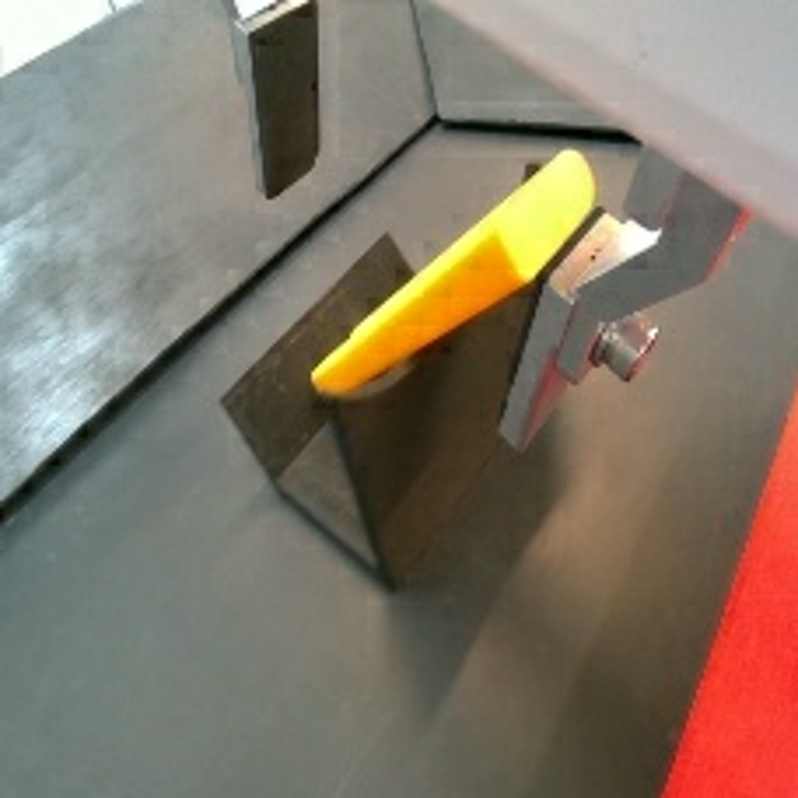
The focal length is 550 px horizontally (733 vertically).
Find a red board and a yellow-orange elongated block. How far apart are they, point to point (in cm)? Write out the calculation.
Red board: at (747, 761), depth ~ 10.4 cm
Yellow-orange elongated block: at (512, 243), depth ~ 14.4 cm
Offset across the image ~ 8.9 cm
Depth offset = 14.4 - 10.4 = 4.0 cm
Total distance = sqrt(offset across the image**2 + depth offset**2) = sqrt(8.9**2 + 4.0**2) = 9.8 cm
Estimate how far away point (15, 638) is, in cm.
26.2
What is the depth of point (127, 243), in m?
0.382
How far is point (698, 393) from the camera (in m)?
0.225
